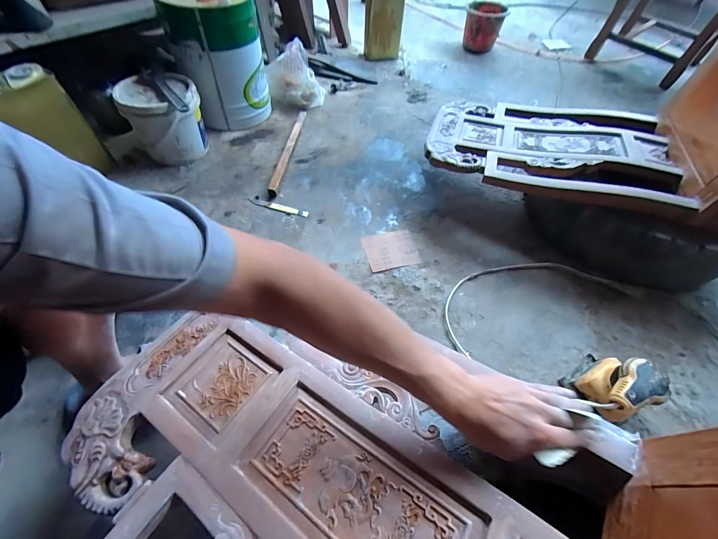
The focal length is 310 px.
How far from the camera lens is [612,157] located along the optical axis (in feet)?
2.421

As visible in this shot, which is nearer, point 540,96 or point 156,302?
point 156,302

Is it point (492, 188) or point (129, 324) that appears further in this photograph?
point (492, 188)

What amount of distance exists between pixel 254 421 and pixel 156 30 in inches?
44.76

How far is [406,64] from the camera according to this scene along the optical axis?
4.675ft

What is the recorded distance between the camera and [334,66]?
4.468 ft

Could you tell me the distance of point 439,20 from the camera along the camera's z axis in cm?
161.9

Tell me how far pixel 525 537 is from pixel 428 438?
119 millimetres

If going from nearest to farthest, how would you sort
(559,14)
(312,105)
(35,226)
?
(35,226)
(312,105)
(559,14)

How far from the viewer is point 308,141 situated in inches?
41.41

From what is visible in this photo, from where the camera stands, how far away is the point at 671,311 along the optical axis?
2.326 ft

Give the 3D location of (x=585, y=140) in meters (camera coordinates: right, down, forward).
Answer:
(0.580, -0.330, 0.793)

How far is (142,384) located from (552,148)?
99.7 centimetres

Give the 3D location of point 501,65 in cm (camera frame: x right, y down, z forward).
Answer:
(66.8, -95.4, 144.8)

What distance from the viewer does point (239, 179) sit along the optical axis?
904 millimetres

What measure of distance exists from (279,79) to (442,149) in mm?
721

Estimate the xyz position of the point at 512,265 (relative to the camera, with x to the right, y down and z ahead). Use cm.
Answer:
(38.7, -1.0, 78.2)

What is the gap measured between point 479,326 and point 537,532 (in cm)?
41.3

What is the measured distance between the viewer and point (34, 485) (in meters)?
0.494

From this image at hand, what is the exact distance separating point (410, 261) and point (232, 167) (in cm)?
62.0

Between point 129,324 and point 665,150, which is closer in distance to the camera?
point 129,324

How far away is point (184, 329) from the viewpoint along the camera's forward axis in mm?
481

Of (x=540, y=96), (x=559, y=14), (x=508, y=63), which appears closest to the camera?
(x=540, y=96)
